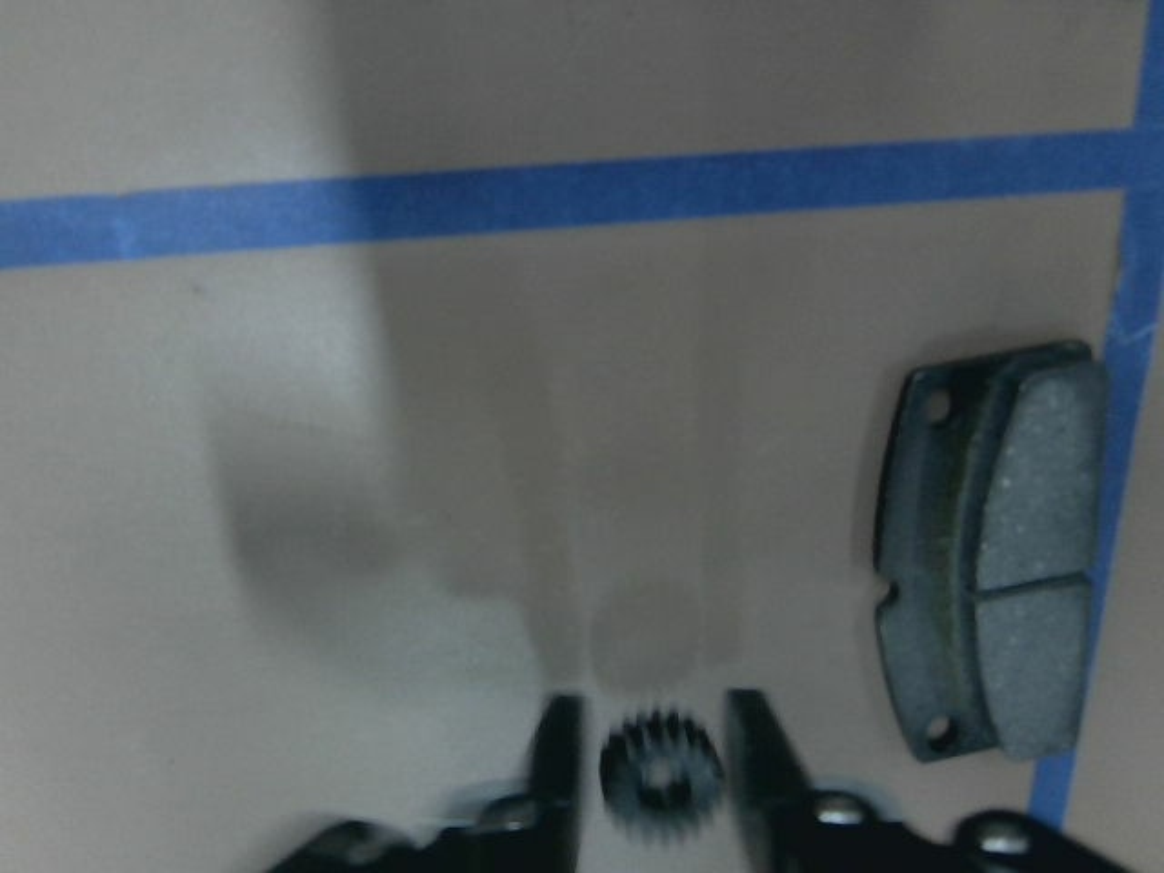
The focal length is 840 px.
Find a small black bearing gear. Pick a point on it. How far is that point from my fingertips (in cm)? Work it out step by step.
Where the fingertips would meet: at (652, 742), depth ≈ 16.0 cm
Small black bearing gear: at (661, 772), depth ≈ 15.8 cm
Ahead = object depth − fingertip depth = 15.8 − 16.0 = -0.2 cm
Right of the fingertips ≈ 0.2 cm
Down from the fingertips ≈ 0.5 cm
Distance = √(ahead² + right² + down²) = √((-0.2)² + 0.2² + 0.5²) = 0.6 cm
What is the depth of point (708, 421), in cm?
15.3
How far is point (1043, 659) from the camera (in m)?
0.17
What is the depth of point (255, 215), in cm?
13.1
